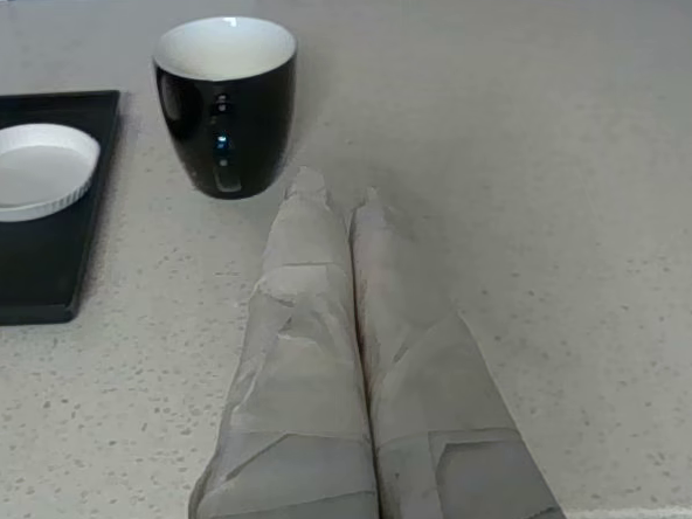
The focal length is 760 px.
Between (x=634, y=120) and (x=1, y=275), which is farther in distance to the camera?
(x=634, y=120)

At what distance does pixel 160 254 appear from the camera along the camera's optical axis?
443 mm

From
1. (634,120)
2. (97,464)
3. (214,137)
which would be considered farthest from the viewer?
(634,120)

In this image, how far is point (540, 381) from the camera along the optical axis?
1.302ft

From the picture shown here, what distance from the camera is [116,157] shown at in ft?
1.692

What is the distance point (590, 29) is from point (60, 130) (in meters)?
0.478

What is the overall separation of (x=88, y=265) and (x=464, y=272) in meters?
0.224

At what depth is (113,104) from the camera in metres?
0.553

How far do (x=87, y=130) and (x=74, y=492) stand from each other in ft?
0.966

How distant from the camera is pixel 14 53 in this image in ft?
2.032

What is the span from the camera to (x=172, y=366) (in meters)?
0.387

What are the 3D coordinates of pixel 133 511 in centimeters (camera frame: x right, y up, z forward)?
(-9.6, -11.5, 33.0)

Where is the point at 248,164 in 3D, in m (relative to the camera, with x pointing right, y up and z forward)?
(-0.062, 0.060, 0.470)

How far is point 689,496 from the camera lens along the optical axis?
0.358 meters

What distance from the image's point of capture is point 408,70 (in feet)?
2.061

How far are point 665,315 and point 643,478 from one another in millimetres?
113

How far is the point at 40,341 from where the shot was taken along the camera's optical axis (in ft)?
1.291

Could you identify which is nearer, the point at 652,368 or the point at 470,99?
the point at 652,368

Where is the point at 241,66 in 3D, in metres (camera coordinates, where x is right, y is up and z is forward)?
(-0.071, 0.130, 0.499)

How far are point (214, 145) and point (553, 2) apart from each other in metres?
0.444

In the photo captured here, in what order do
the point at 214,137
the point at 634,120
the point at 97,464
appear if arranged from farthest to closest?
the point at 634,120 → the point at 214,137 → the point at 97,464

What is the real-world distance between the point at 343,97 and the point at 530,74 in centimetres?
16.1

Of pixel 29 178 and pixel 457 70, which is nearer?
pixel 29 178
